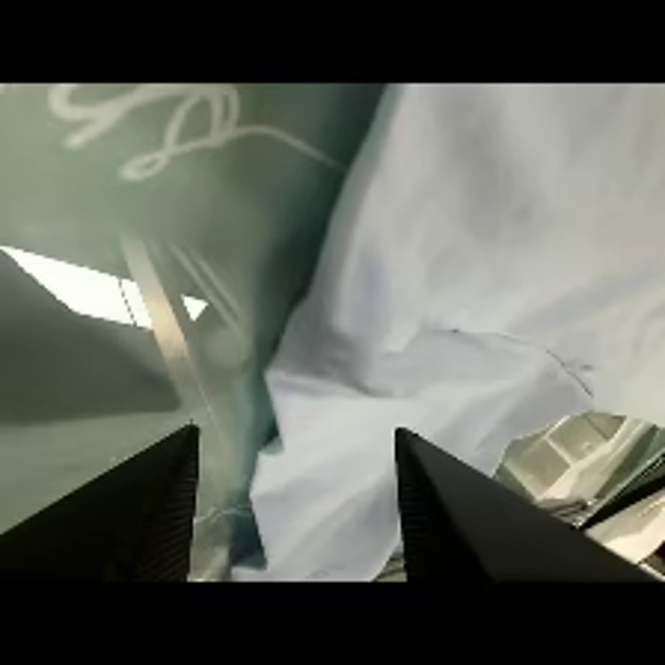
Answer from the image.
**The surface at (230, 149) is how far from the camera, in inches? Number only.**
4.8

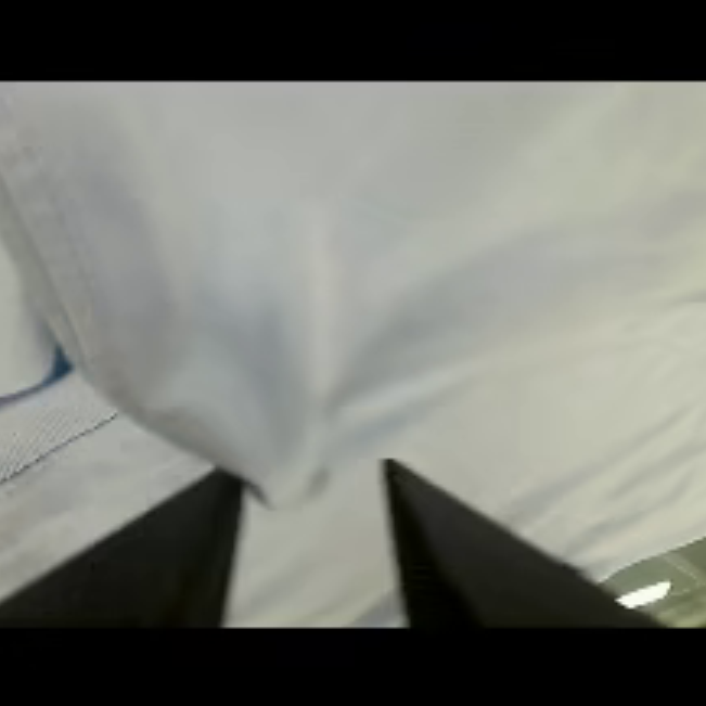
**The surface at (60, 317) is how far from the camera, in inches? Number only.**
7.4

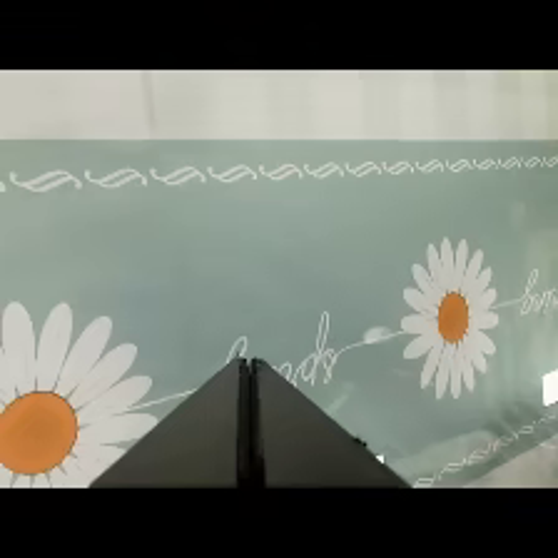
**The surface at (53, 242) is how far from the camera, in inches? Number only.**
10.8

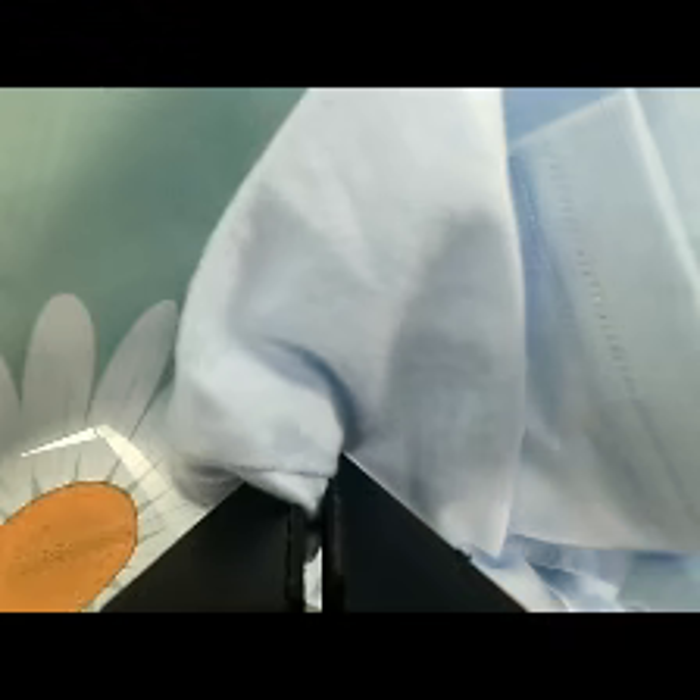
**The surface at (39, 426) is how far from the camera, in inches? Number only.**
5.6

